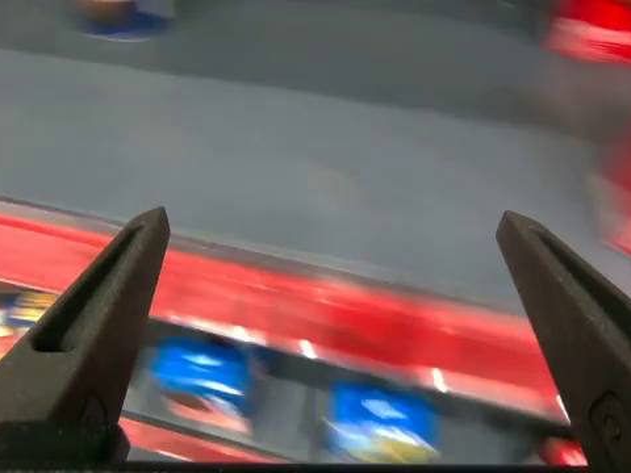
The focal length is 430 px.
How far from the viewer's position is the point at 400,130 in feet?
0.833

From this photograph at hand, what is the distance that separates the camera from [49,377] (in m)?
0.068

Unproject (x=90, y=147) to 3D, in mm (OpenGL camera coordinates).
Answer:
(-127, 50, -239)

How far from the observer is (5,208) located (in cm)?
21.7

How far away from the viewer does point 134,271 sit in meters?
0.096

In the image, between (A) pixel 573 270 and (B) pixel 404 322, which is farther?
(B) pixel 404 322

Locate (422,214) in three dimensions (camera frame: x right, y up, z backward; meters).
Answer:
(0.053, 0.011, -0.215)

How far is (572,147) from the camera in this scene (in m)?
0.249

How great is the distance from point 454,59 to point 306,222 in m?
0.180

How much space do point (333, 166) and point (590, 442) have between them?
0.175 m

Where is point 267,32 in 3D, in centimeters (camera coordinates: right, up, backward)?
(-3.6, 15.4, -32.3)

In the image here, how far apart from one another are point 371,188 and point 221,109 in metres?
0.107

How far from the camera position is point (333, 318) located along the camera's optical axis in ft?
0.670

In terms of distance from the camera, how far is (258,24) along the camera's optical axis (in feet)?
1.082

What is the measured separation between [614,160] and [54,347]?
0.914 feet

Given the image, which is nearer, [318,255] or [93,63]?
[318,255]

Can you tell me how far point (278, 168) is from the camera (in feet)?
0.761

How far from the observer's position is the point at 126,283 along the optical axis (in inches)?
3.60

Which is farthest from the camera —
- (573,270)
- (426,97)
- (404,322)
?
(426,97)

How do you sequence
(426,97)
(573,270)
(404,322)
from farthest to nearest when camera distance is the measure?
(426,97), (404,322), (573,270)

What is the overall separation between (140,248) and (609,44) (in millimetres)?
367

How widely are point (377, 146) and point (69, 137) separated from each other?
17.8 centimetres
